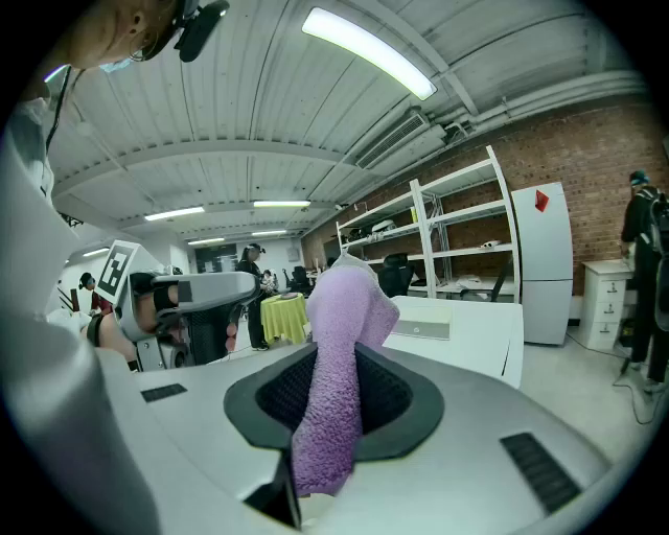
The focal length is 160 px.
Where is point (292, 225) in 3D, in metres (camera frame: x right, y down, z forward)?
(-1.631, -1.486, 5.573)

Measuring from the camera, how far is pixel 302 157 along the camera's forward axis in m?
2.021

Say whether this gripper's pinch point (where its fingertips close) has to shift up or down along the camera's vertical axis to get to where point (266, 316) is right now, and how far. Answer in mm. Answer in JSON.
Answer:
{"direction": "down", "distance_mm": 612}

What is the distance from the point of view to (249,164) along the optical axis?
84.43 inches

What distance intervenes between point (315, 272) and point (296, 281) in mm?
1007

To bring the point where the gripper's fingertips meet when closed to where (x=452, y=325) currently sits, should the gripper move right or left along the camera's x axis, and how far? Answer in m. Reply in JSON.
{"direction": "right", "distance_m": 0.498}

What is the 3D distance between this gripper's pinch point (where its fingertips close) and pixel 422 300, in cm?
103.9

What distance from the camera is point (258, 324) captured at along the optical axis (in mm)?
2010

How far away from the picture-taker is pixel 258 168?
2.345m

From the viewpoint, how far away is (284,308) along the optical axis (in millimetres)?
1897

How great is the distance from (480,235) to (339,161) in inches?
93.58

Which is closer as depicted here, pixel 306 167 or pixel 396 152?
pixel 396 152

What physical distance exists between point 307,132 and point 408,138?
138.4 centimetres

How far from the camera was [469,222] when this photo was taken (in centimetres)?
176.6

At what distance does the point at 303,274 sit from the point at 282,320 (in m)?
3.126

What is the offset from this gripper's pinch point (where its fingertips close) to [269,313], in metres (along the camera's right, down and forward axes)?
(-0.861, 0.573, 1.785)

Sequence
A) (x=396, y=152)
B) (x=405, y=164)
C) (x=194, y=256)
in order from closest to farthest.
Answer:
(x=396, y=152) < (x=405, y=164) < (x=194, y=256)

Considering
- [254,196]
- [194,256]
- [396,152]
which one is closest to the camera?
[396,152]

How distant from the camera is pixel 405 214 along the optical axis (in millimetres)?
2687

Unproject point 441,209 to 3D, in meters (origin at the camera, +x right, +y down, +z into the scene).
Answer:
(1.589, -0.849, 2.052)

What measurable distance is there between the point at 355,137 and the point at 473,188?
1835 millimetres

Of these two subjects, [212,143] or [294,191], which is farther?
[294,191]

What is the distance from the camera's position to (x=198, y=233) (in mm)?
4285

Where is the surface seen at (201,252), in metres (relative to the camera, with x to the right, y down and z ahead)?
(-5.103, -0.498, 4.858)

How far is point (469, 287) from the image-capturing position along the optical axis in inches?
53.87

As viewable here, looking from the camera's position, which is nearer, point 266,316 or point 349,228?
point 266,316

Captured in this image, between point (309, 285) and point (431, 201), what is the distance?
4.071 metres
